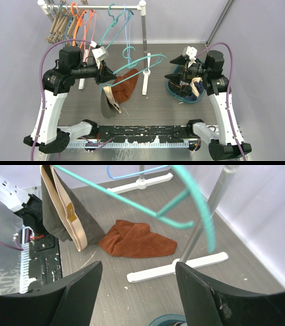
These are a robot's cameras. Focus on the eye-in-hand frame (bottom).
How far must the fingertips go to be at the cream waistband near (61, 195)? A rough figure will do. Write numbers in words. thirty-one centimetres
